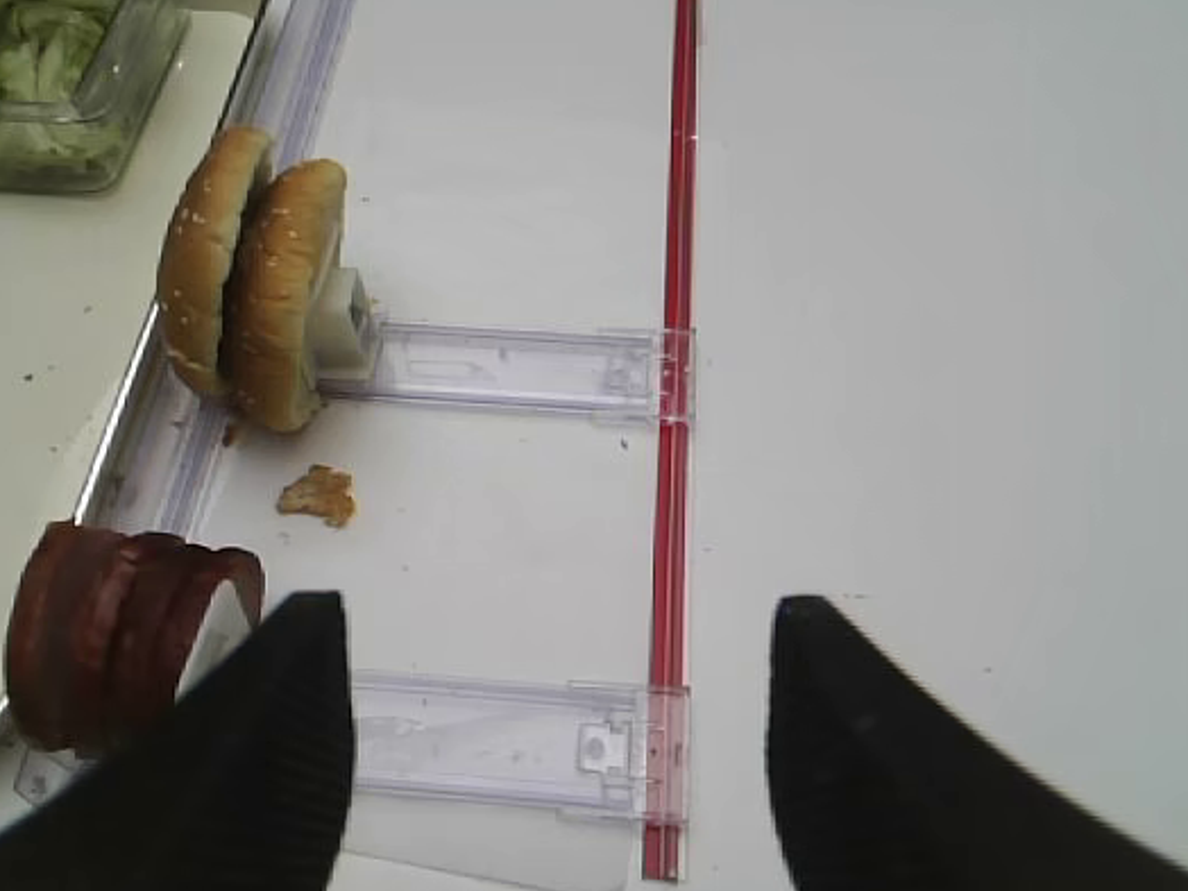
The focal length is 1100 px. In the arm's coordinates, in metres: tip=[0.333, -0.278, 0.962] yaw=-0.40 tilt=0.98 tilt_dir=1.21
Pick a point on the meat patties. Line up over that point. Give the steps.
Meat patties: pixel (114, 631)
Where the gripper would land: below the picture
Error right in the picture ~ -0.121 m
Error up in the picture ~ 0.067 m
Picture right, in the arm's axes = (cos(yaw), sin(yaw)) = (cos(-0.40), sin(-0.40)) = (0.921, -0.389)
Picture up, in the arm's axes = (-sin(yaw), cos(yaw)) = (0.389, 0.921)
Move = error right * picture right + error up * picture up = -0.121 * (0.921, -0.389) + 0.067 * (0.389, 0.921) = (-0.085, 0.109) m
New position = tip + move = (0.333, -0.278) + (-0.085, 0.109) = (0.248, -0.169) m
Distance to move = sqrt((-0.085)**2 + 0.109**2) = 0.138 m
Lined up already (within 0.02 m)? 0.138 >= 0.02, so no
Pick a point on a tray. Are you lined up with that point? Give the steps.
Tray: pixel (60, 352)
Where the gripper would land: below the picture
Error right in the picture ~ -0.190 m
Error up in the picture ~ 0.196 m
Picture right, in the arm's axes = (cos(yaw), sin(yaw)) = (cos(-0.40), sin(-0.40)) = (0.921, -0.389)
Picture up, in the arm's axes = (-sin(yaw), cos(yaw)) = (0.389, 0.921)
Move = error right * picture right + error up * picture up = -0.190 * (0.921, -0.389) + 0.196 * (0.389, 0.921) = (-0.099, 0.254) m
New position = tip + move = (0.333, -0.278) + (-0.099, 0.254) = (0.234, -0.024) m
Distance to move = sqrt((-0.099)**2 + 0.254**2) = 0.273 m
Lined up (within 0.02 m)? 0.273 >= 0.02, so no
